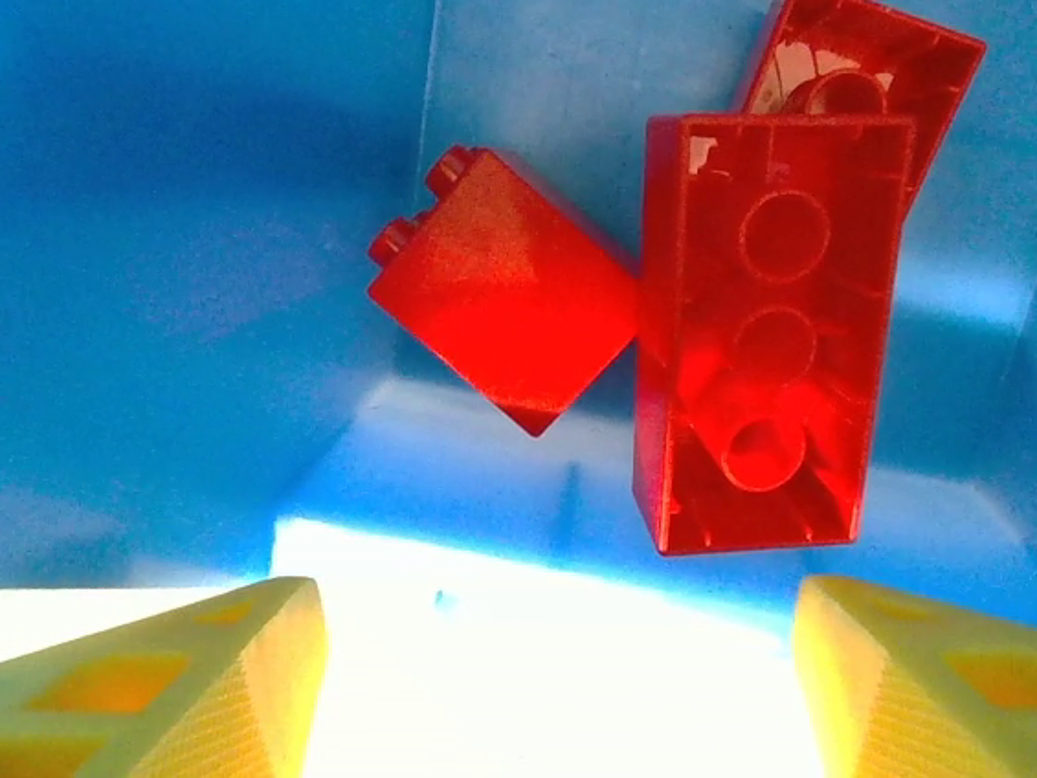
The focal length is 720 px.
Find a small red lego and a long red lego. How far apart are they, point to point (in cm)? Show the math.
Small red lego: pixel (498, 277), depth ≈ 11.0 cm
Long red lego: pixel (836, 52), depth ≈ 12.3 cm
Difference across the image ≈ 7.0 cm
Depth difference = 12.3 − 11.0 = 1.3 cm
Straight-line distance = √(difference across the image² + depth difference²) = √(7.0² + 1.3²) = 7.1 cm
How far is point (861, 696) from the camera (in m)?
0.075
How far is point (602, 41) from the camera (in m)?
0.136
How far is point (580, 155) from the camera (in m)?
0.141
